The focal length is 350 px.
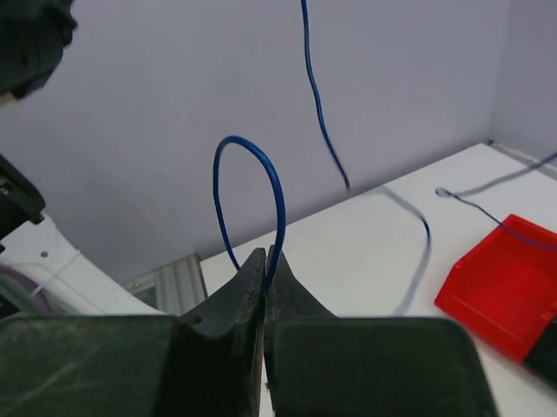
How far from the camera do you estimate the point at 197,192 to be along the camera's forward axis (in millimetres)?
647

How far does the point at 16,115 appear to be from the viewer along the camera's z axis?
479 millimetres

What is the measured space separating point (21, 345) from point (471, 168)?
2.720 ft

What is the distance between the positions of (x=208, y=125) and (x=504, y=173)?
59.7cm

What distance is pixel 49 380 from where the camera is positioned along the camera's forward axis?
3.0cm

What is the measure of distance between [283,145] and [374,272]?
28.4 cm

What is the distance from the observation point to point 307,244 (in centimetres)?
67.2

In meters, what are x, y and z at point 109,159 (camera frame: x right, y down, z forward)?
(-0.279, -0.084, 0.557)

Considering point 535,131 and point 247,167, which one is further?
point 535,131

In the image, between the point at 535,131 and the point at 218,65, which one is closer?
the point at 218,65

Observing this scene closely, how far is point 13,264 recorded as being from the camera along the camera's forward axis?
336 mm

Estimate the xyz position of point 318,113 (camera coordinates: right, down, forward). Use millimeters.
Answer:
(70, -181, 636)

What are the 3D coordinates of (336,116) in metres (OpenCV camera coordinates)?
(0.107, -0.179, 0.654)

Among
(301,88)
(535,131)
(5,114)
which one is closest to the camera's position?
(5,114)

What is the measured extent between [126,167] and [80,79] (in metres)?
0.149

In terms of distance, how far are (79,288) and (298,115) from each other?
445 mm

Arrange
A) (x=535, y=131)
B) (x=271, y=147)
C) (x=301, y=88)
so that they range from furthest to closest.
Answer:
(x=535, y=131) > (x=271, y=147) > (x=301, y=88)

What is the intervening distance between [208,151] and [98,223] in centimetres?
23.8

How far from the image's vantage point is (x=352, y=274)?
0.593 meters

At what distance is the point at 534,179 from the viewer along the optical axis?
2.185 feet

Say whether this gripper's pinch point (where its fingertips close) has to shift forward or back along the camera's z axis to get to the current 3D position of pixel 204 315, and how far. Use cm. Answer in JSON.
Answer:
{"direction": "back", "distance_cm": 7.3}

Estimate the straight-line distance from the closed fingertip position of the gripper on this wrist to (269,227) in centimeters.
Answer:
60.3

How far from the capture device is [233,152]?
24.65 inches

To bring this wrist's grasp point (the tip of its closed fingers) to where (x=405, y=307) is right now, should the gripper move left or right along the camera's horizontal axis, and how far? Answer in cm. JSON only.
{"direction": "right", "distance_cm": 19.6}

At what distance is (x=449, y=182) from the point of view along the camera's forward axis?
71.6cm

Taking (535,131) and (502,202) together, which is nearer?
(502,202)

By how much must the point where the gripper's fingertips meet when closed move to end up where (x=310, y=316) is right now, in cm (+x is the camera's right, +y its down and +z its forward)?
(1.2, 0.4, -7.2)
